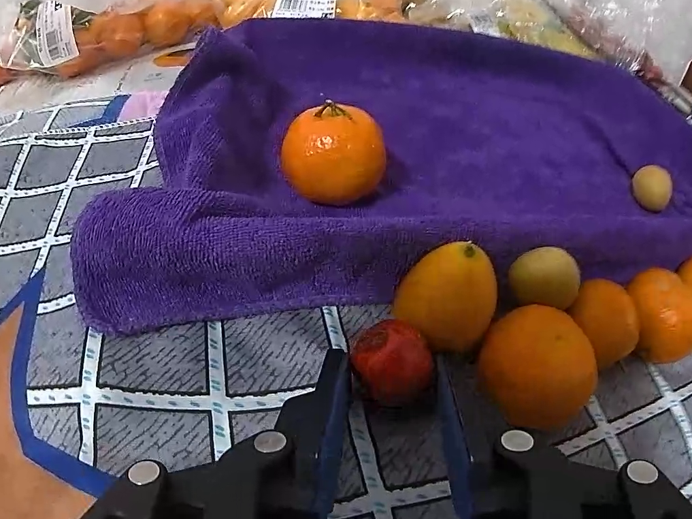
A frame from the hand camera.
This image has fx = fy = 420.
If the small yellow-green fruit located at (x=652, y=187) is pushed straight away from the small red fruit located at (x=393, y=360), which way does the small yellow-green fruit located at (x=652, y=187) slide in the image, left or right?
a: left
b: right
Answer: b
Would a positive result for the width of the mandarin located at (x=334, y=154) minus the width of the small red fruit located at (x=393, y=360) indicate a calculation mistake?
a: no
b: yes
Answer: a
If the rule is 'grab the small red fruit located at (x=393, y=360) unless it is farther from the camera than the small yellow-green fruit located at (x=652, y=187)', should the small red fruit located at (x=393, y=360) be grabbed?
a: yes
b: no
Answer: a
Which way should the small yellow-green fruit located at (x=652, y=187) slide to get closer to the centre of the photo, left or right?
a: left
b: right
Answer: a
If only a small patch of counter is free, is the mandarin located at (x=334, y=154) the worse one to put there rather than the small red fruit located at (x=393, y=360)?
a: no
b: yes
Answer: b
